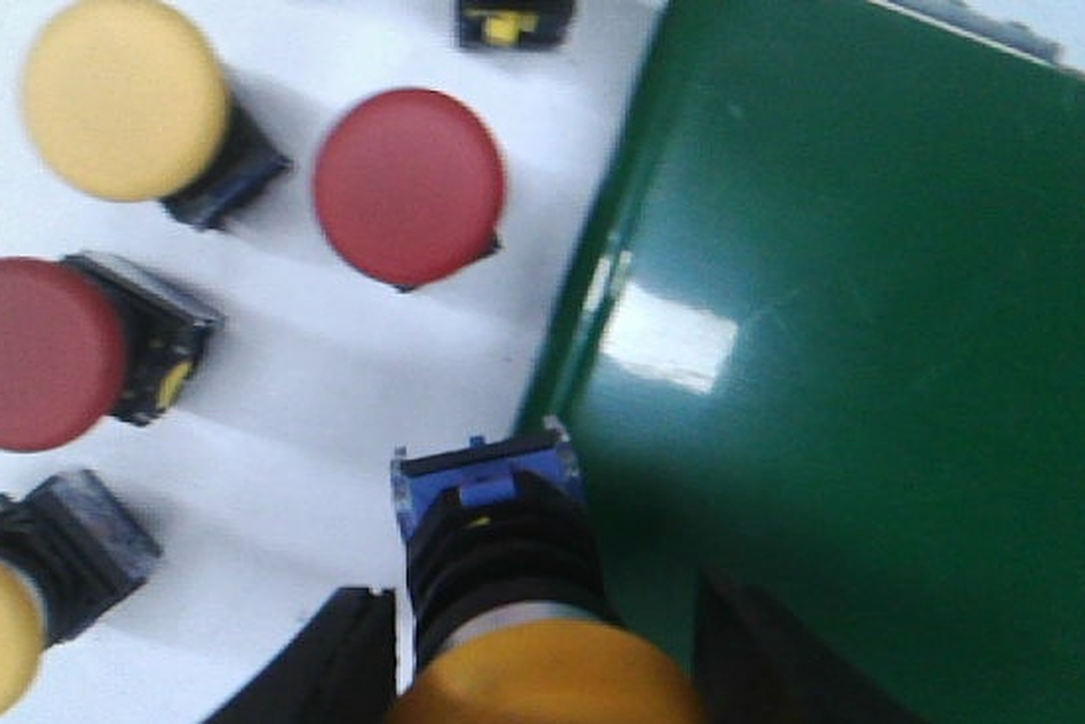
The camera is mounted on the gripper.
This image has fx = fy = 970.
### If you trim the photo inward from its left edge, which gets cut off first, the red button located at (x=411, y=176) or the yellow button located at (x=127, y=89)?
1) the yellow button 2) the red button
1

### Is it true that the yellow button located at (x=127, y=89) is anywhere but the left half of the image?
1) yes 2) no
2

